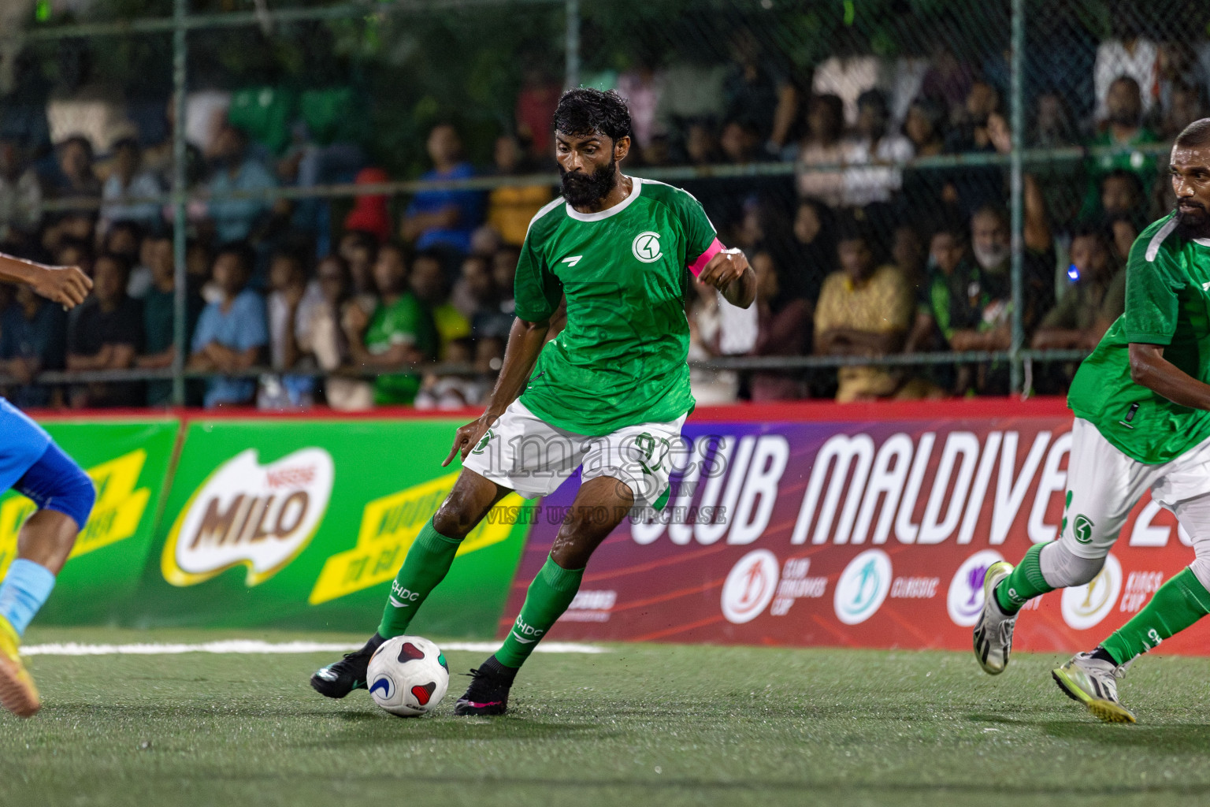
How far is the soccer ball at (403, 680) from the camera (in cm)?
1036.7
